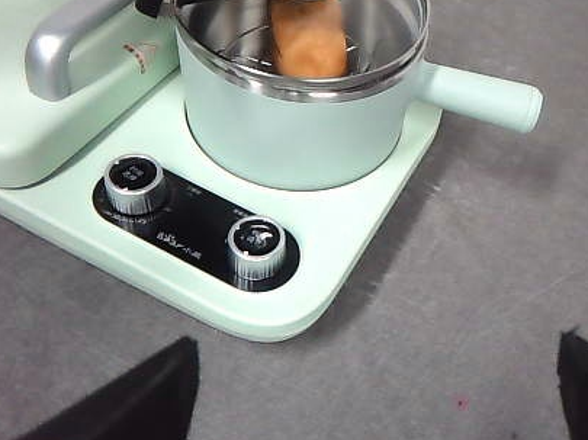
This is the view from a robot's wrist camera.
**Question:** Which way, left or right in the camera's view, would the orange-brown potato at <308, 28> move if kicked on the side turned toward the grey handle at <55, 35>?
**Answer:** right

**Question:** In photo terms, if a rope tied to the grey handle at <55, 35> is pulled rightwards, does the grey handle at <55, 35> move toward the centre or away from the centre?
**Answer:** toward the centre

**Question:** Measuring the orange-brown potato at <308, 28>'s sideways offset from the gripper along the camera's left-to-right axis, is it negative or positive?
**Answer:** negative

